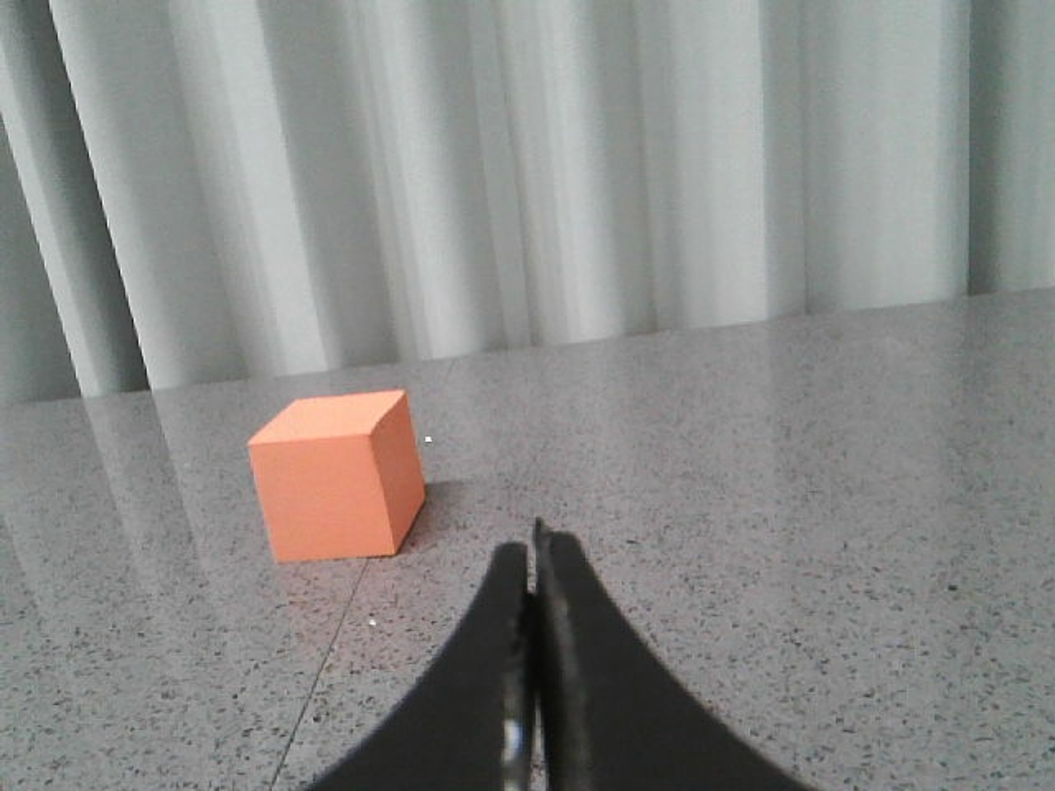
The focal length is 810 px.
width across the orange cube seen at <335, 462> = 3.3 in.
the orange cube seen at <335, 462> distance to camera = 14.7 in.
